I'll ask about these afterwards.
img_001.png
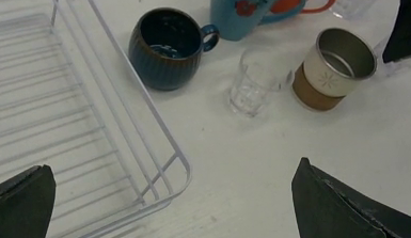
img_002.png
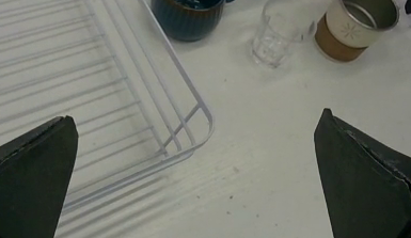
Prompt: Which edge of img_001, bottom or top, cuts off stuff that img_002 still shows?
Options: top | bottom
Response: bottom

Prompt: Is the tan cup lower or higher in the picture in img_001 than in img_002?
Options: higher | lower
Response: lower

